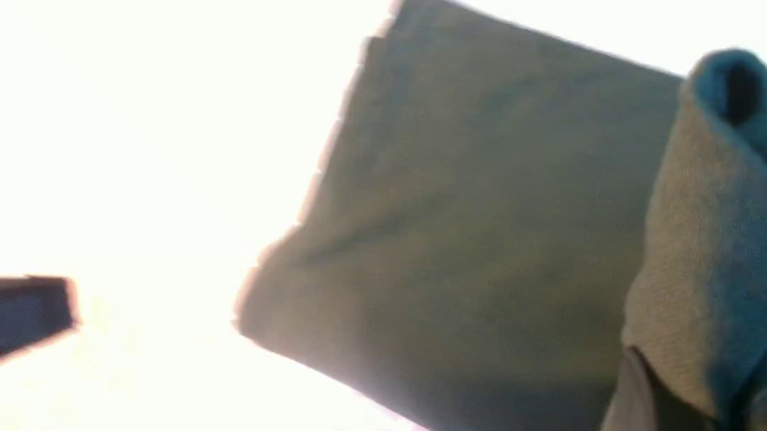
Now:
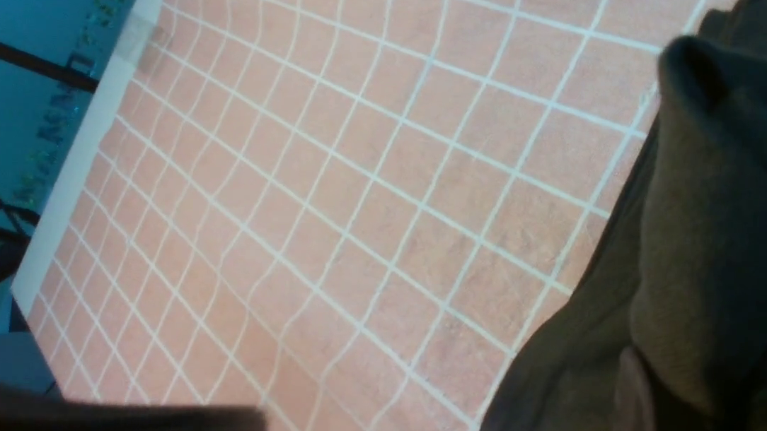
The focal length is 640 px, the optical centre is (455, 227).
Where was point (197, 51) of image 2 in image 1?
out of view
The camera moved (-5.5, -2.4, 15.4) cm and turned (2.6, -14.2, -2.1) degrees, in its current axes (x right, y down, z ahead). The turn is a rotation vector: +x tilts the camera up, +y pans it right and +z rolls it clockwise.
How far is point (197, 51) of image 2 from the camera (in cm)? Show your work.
In image 1: out of view, so can't triangulate
Depth by eye ≈ 60.6 cm
